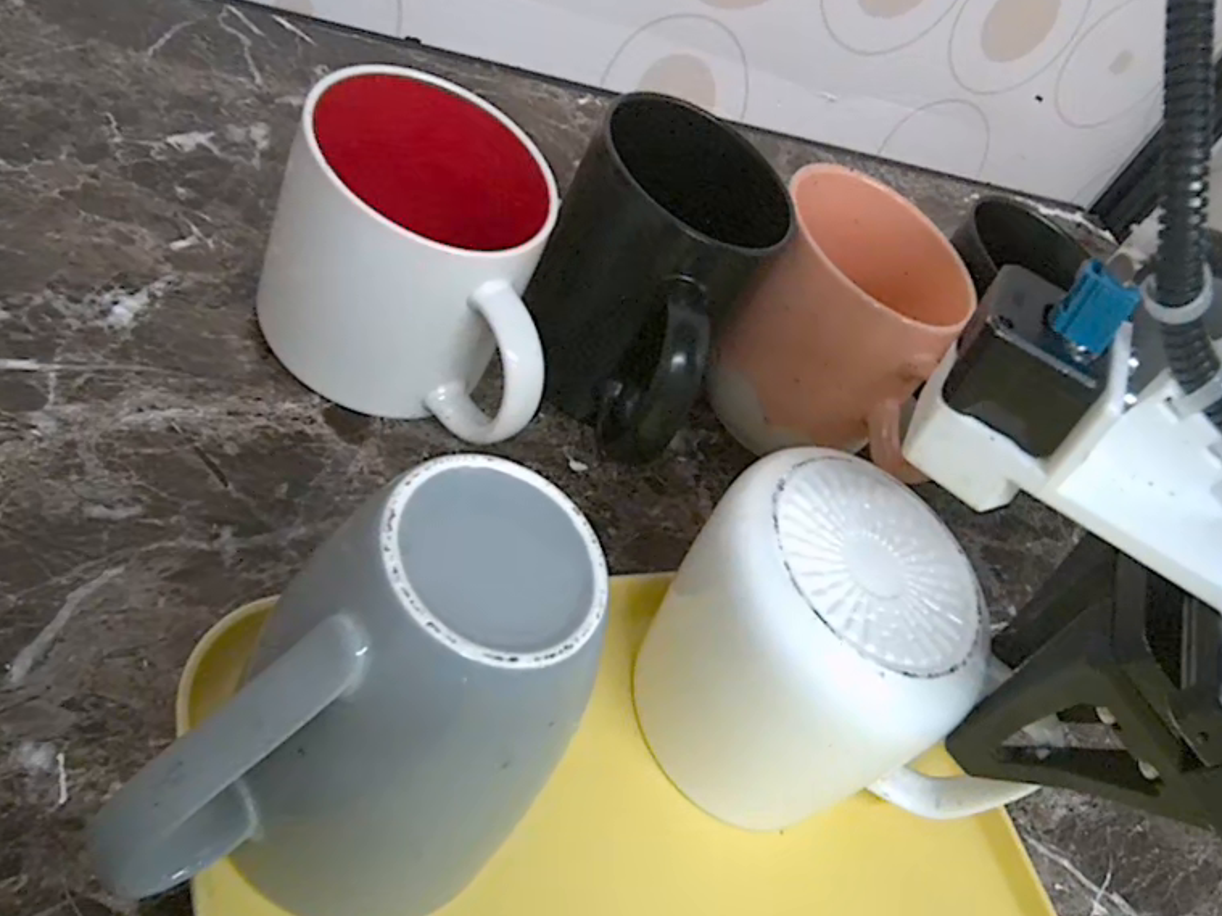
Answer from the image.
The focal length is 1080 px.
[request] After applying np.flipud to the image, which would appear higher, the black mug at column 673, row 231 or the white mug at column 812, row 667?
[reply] the white mug
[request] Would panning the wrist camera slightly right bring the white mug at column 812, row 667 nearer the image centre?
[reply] yes
